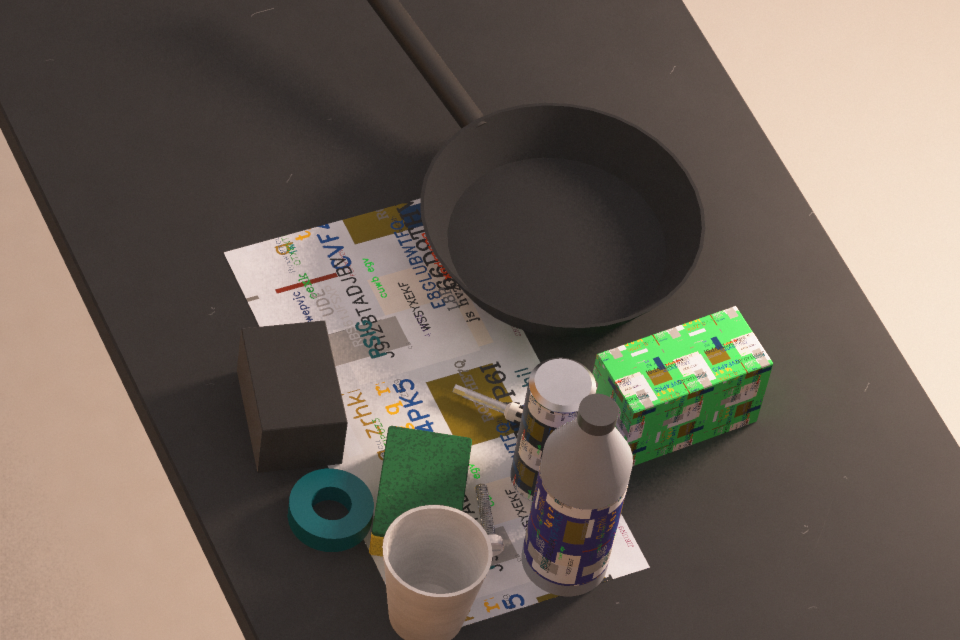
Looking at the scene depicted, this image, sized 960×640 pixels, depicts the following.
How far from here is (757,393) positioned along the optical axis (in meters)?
3.069

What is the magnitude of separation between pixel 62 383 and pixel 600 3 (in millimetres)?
790

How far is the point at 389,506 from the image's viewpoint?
2975 mm

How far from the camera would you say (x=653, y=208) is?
3224mm

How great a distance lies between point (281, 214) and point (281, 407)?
0.249 meters

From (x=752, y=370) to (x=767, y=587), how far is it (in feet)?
0.572

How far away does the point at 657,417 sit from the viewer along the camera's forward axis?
302.1 cm

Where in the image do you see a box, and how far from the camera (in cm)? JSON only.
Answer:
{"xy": [291, 396], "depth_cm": 299.8}

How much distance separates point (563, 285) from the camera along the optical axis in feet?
10.384

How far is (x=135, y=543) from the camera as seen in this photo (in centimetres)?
373.2

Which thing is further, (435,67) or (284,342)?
(435,67)

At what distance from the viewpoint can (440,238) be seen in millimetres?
3162

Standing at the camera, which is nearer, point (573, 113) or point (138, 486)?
point (573, 113)

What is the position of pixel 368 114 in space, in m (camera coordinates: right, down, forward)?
(-0.096, -0.177, 3.260)

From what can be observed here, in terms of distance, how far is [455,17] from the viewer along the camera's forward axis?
3338mm

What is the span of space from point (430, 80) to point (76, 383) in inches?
30.02

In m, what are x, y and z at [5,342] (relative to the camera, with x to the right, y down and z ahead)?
(-0.484, 0.023, 3.861)

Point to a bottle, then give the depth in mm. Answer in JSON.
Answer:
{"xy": [577, 501], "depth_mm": 2879}

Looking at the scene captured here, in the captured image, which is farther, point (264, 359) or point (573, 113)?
point (573, 113)
